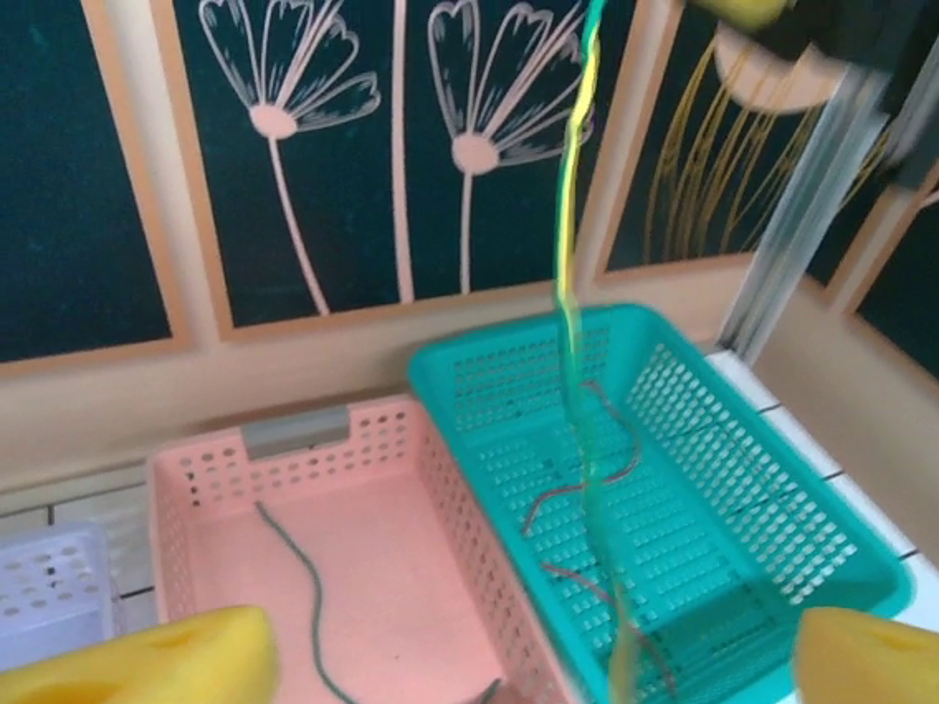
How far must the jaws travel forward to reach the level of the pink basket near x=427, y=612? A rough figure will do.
30 cm forward.

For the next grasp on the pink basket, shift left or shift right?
Pretty sure it's left.

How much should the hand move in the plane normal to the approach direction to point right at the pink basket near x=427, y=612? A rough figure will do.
Shift 8 cm left and 29 cm down.

